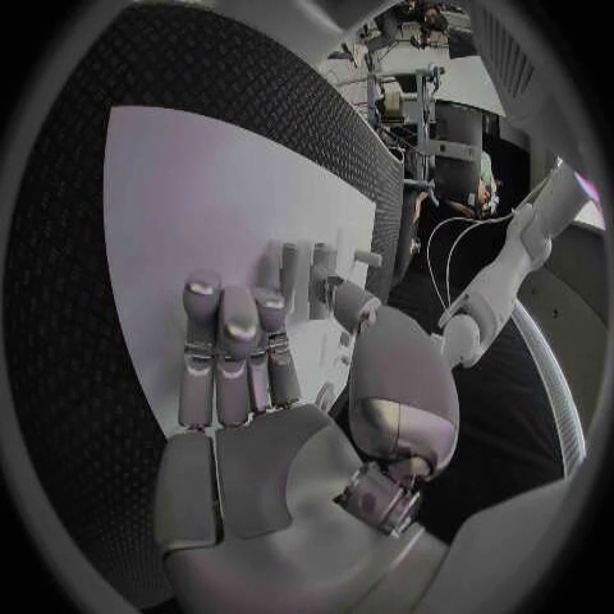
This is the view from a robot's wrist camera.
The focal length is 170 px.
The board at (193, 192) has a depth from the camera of 8 cm.
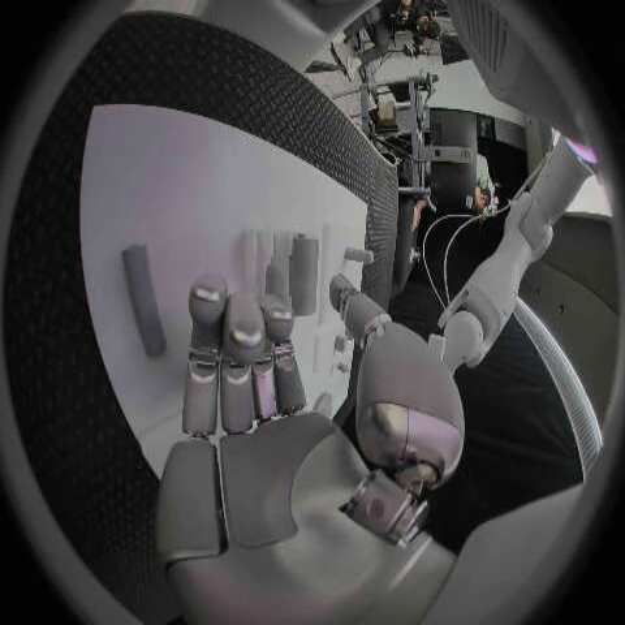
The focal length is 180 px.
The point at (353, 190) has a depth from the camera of 27 cm.
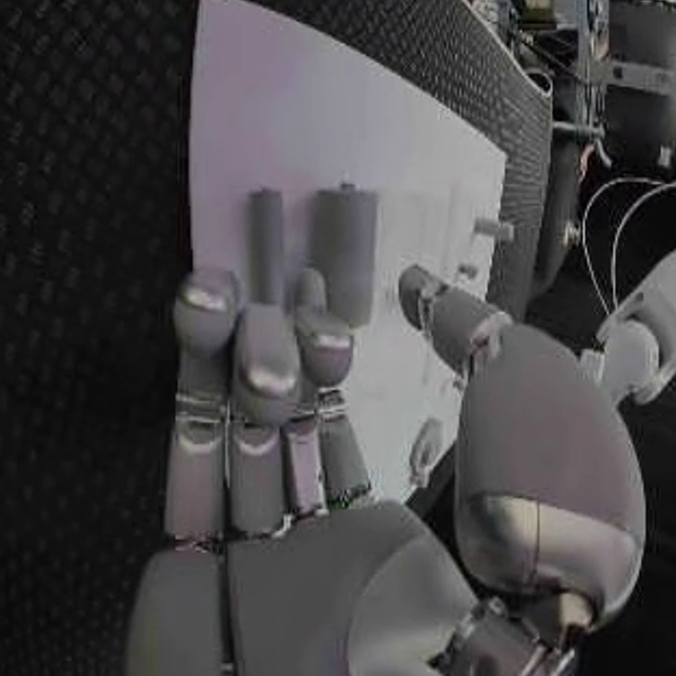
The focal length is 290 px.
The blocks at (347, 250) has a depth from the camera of 14 cm.
